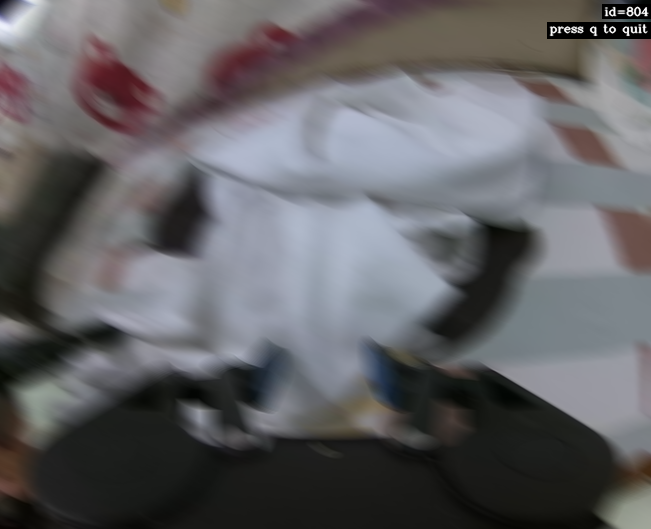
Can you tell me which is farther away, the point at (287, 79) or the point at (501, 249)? the point at (287, 79)
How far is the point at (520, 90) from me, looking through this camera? 30.3 cm
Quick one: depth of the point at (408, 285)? 14.7 cm
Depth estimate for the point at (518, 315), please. 17.7 cm
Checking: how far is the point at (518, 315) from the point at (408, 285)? 9.9 cm
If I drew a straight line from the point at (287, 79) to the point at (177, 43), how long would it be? 22.6 cm
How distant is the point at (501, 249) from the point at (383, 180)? 11.7 cm
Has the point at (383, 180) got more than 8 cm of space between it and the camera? yep
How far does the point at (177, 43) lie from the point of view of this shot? 37.0 cm
